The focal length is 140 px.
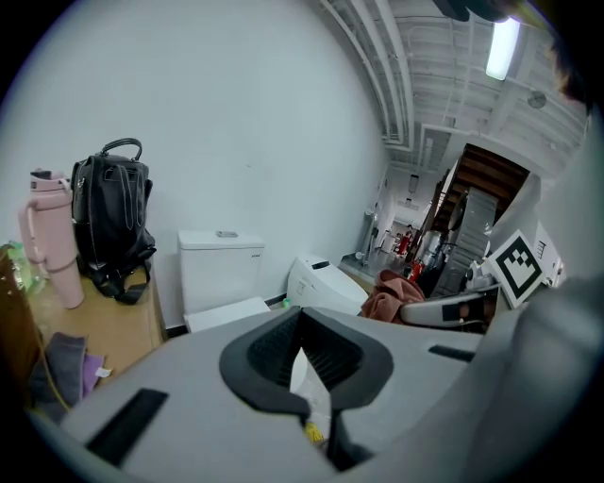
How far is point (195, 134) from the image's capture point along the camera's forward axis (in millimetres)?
425

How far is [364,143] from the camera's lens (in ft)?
5.046

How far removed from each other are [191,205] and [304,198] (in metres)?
0.757

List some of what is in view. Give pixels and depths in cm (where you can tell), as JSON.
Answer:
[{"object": "pink bottle", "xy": [55, 240]}, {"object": "square tank", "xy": [221, 267], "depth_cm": 51.0}, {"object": "black bag", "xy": [114, 221]}]

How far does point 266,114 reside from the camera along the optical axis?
0.603 meters

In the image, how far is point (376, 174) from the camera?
7.234 feet

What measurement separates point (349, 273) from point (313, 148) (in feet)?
5.882

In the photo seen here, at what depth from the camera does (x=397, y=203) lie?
3.786 meters

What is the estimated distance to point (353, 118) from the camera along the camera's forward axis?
1179 mm

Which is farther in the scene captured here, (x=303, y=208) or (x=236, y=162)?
(x=303, y=208)

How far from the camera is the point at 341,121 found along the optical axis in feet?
3.470

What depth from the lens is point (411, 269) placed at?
1.857 m

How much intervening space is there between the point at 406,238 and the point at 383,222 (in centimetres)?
85.3

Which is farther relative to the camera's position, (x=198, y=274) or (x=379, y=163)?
(x=379, y=163)

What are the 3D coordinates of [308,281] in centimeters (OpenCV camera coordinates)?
(5.9, 31.9, 104.9)

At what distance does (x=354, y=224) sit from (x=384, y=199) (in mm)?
1927

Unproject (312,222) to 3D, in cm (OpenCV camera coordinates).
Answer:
(11.1, -15.5, 125.3)

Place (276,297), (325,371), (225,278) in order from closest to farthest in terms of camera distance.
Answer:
1. (325,371)
2. (225,278)
3. (276,297)
